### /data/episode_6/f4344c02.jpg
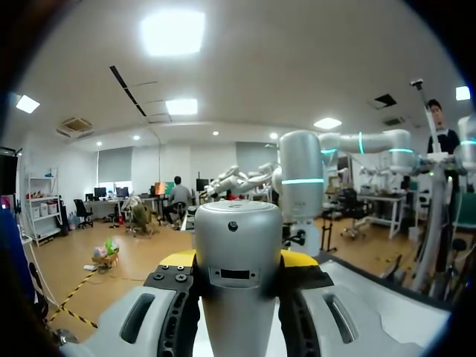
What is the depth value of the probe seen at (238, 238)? Around 0.2 ft.
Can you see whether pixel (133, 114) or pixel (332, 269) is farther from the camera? Pixel (133, 114).
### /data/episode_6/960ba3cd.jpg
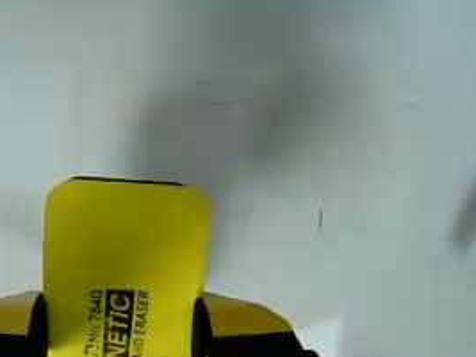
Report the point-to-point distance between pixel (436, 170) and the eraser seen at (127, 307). Around 1.0 ft.
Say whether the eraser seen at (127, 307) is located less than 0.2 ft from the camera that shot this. No.
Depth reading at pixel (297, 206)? Around 0.8 ft.
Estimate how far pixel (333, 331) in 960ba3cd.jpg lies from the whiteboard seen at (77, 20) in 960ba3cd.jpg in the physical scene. Around 0.9 ft.
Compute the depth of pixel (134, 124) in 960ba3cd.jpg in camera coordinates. Around 0.6 ft.
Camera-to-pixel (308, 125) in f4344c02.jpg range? Around 13.0 ft.
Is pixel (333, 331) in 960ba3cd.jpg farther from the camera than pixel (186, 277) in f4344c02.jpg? Yes.
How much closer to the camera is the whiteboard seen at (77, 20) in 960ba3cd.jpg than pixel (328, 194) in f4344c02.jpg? 11.7 ft.
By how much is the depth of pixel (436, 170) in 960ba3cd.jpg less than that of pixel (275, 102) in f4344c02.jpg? 8.2 ft.
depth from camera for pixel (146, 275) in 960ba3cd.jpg Around 0.3 ft.
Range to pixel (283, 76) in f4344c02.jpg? Around 6.2 ft.
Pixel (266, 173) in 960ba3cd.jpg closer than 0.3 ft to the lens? No.
